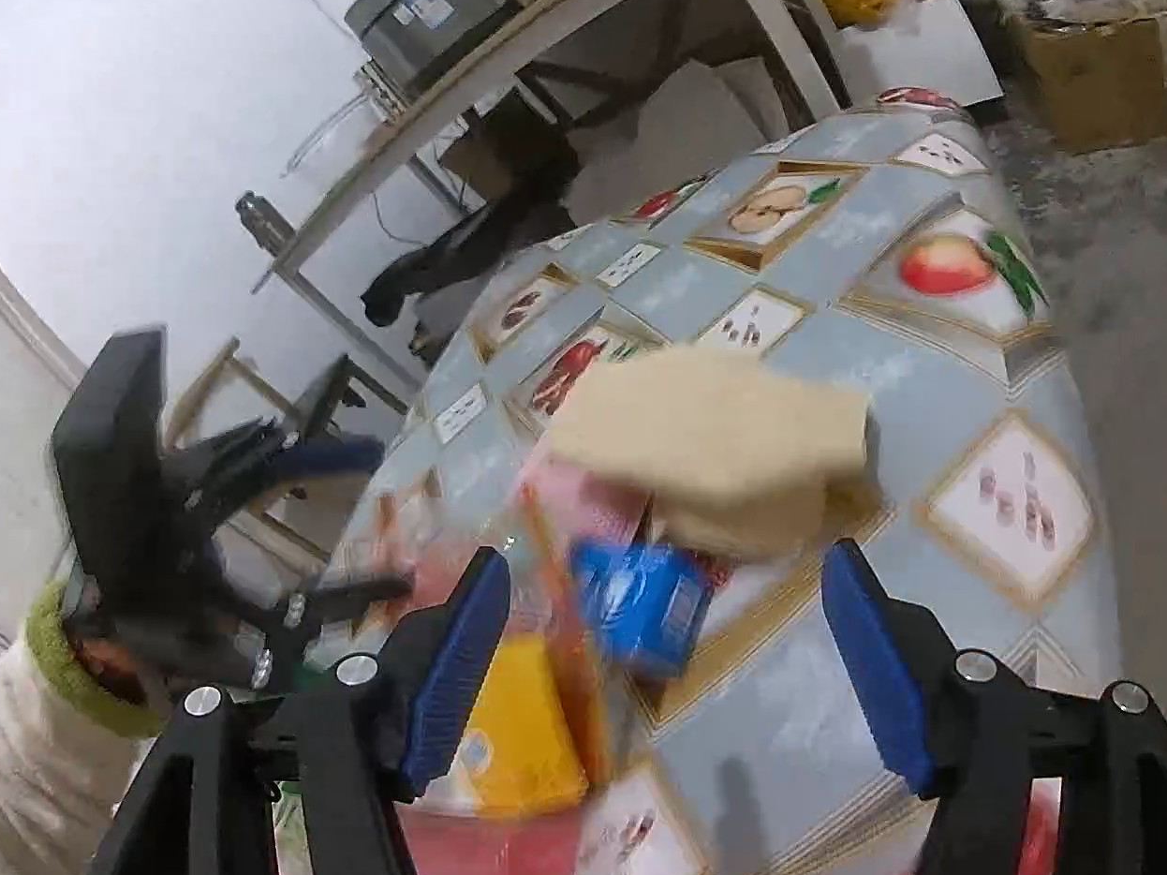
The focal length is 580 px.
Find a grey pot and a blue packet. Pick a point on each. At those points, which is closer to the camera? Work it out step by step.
Grey pot: at (438, 8), depth ≈ 60.2 cm
Blue packet: at (640, 608), depth ≈ 21.8 cm
Comparison: 21.8 < 60.2
Answer: blue packet
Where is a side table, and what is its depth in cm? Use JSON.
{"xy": [574, 8], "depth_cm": 54.2}
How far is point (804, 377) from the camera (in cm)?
29.6
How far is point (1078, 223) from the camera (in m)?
0.810
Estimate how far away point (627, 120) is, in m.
1.245
